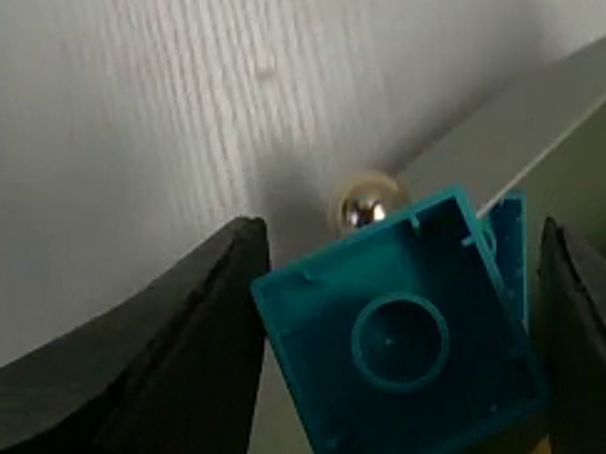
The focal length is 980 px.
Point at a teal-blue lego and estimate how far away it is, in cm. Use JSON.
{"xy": [400, 325], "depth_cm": 13.6}
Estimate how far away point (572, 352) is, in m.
0.112
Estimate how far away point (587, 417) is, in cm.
10.2
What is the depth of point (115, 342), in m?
0.095
